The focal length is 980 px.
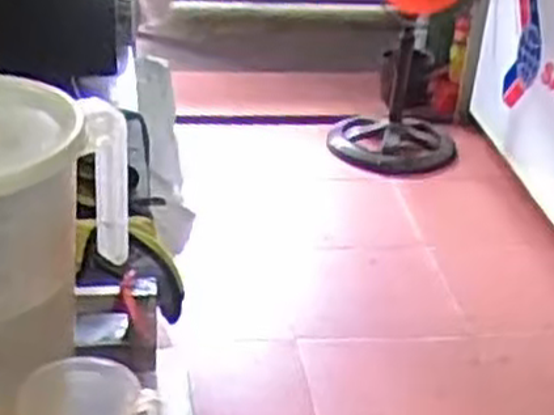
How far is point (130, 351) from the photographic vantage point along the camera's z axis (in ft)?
2.707

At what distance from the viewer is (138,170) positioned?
116.2 centimetres

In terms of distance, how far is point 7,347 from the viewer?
25.24 inches

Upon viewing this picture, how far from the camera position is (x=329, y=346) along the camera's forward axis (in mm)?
2037

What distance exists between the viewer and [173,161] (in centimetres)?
211.5

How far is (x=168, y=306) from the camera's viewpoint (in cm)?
91.8

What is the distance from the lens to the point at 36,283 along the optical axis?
616mm

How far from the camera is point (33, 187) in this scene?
59.2 cm

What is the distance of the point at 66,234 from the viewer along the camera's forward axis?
0.619 metres
